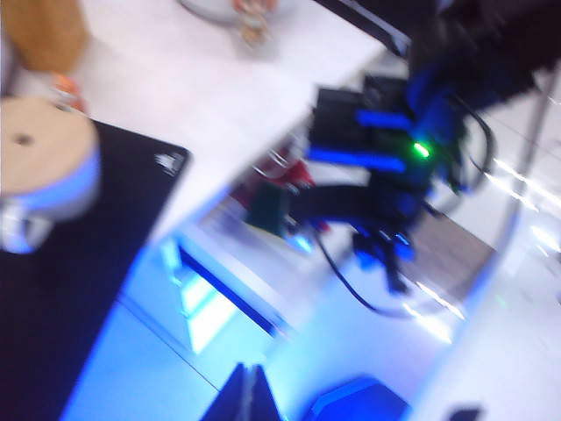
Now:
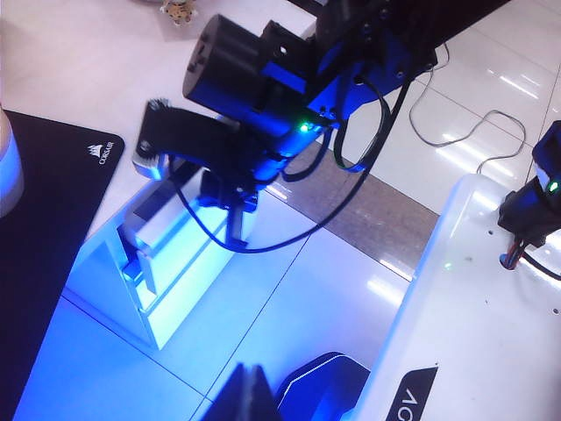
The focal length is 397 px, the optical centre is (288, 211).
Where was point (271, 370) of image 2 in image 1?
[301, 389]
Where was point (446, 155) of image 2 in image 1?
[505, 188]
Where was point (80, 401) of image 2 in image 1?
[116, 393]
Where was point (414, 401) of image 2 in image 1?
out of view
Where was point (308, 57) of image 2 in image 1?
moved
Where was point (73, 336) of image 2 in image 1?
[116, 329]
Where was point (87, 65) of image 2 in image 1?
[162, 79]
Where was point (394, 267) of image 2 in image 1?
[437, 298]
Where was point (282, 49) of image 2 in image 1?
moved
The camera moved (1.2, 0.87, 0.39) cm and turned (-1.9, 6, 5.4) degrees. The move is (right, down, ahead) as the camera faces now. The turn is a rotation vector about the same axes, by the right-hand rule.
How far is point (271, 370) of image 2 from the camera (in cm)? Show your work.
In image 1: (301, 389)
Lens distortion: small
With the camera's turn undone = (301, 389) rotated by (1.9, -6, -5.4) degrees = (275, 373)
Parallax in x = 275 − 271 = 4 px, too small to triangulate
Depth by eye ≈ 105.6 cm
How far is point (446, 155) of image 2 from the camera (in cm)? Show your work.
In image 1: (505, 188)
Lens distortion: small
With the camera's turn undone = (505, 188) rotated by (1.9, -6, -5.4) degrees = (451, 159)
Parallax in x = 451 − 446 = 5 px, too small to triangulate
Depth by eye ≈ 159.0 cm
